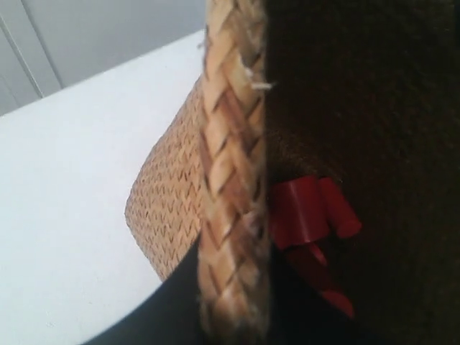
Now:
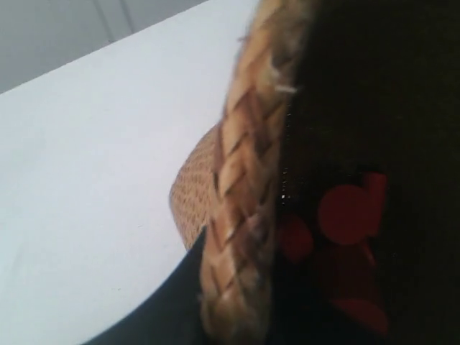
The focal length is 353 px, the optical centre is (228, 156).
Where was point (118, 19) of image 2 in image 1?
[44, 73]
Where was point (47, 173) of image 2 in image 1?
out of view
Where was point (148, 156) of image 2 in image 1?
[84, 222]
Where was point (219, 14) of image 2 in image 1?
[156, 67]
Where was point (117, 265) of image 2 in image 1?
out of view
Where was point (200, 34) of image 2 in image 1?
[137, 86]
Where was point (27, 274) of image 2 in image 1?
out of view
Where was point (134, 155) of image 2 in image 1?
[66, 223]
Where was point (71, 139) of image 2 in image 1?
out of view
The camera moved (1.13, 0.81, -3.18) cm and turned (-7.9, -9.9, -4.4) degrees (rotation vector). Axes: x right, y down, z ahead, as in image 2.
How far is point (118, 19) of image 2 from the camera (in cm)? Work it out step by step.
In image 1: (44, 73)
Lens distortion: small
With the camera's turn undone = (44, 73) rotated by (7.9, 9.9, 4.4) degrees = (118, 16)
Parallax in y = 16 - 19 = -3 px, too small to triangulate
Depth by eye: about 62.9 cm
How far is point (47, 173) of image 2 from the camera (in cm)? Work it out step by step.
In image 1: out of view, so can't triangulate
Depth by eye: about 50.7 cm
